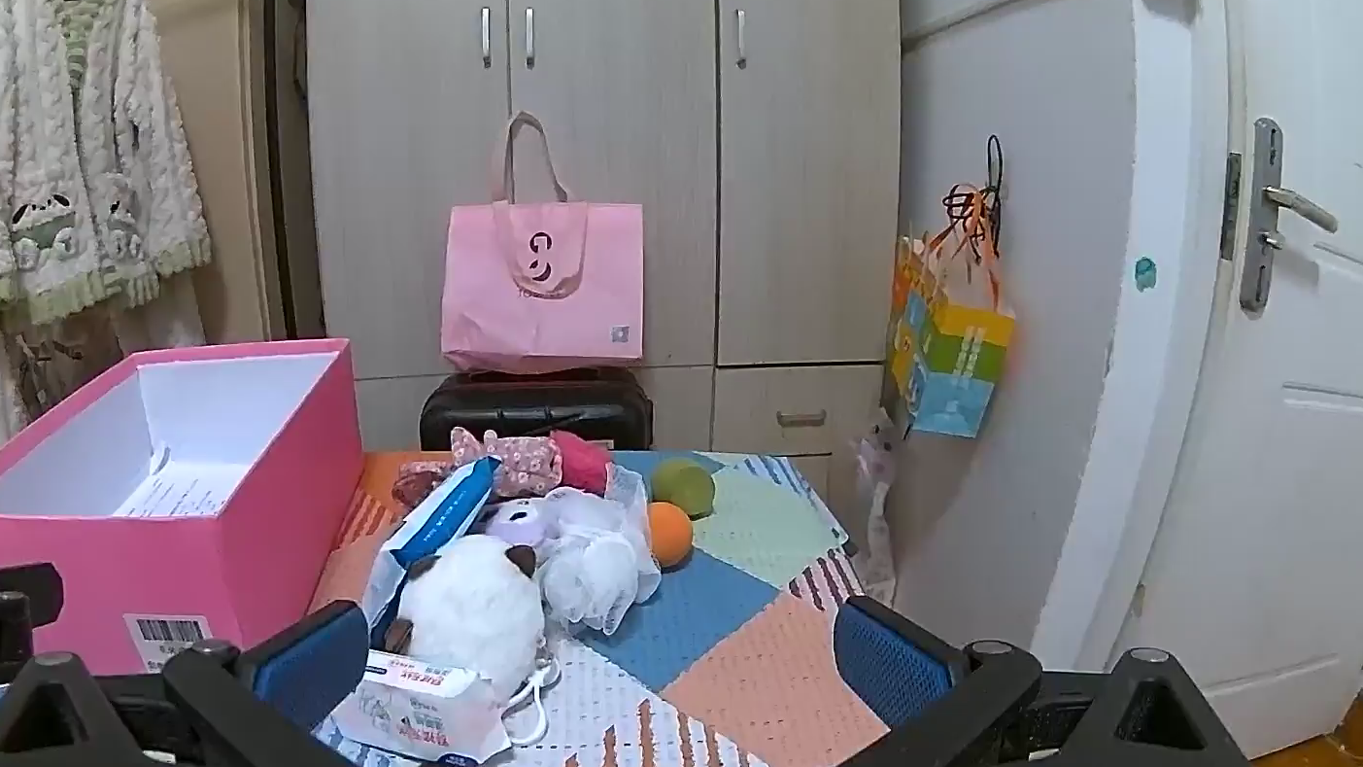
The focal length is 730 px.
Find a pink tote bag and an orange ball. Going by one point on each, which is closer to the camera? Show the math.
Pink tote bag: pixel (542, 283), depth ≈ 111.9 cm
Orange ball: pixel (666, 520), depth ≈ 43.6 cm
Comparison: 43.6 < 111.9
Closer to the camera: orange ball
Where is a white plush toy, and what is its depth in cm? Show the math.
Location: (472, 608)
Opposite edges: (403, 590), (543, 632)
Size in pixels = √((543 - 403)² + (632 - 590)²) = 146 px
Actual size ≈ 6.8 cm
Distance from the camera = focal length · actual size / size in pixels = 730 · 6.8 / 146 = 34.0 cm
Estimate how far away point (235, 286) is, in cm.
130.2
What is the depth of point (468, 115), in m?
1.112
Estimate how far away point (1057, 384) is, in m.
0.761
